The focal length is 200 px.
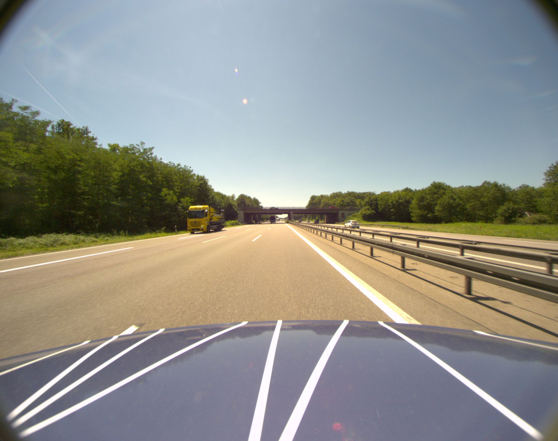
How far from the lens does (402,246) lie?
11.7 metres

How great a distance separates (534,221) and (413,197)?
40.4 metres

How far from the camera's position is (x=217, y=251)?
433 inches

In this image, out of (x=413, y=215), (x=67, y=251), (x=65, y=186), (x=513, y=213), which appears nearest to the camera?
(x=67, y=251)

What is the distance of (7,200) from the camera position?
16.9 metres

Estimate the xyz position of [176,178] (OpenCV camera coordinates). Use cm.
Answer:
(-2110, -893, 3985)

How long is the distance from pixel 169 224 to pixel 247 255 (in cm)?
2873

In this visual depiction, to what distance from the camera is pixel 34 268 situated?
7875 mm

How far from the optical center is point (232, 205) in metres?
74.8

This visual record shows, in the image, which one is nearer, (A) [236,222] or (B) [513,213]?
(B) [513,213]

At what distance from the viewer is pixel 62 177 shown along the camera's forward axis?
22933 millimetres

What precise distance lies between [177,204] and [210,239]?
20.5m

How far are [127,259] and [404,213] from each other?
83.6 metres

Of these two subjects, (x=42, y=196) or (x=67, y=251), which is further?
(x=42, y=196)

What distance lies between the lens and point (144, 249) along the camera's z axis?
12.5 metres

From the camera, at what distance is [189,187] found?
136 feet

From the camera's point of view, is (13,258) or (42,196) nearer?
(13,258)

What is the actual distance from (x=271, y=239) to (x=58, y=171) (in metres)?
25.2

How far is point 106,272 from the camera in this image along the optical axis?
6.88 metres

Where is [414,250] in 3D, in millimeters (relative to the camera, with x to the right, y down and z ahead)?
(6861, 1403, 10013)

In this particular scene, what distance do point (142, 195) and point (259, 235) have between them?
787 inches

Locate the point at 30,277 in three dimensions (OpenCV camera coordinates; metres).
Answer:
(-8.30, 1.83, 6.52)

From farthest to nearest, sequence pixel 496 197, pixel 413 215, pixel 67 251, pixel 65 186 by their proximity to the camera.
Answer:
pixel 413 215, pixel 496 197, pixel 65 186, pixel 67 251
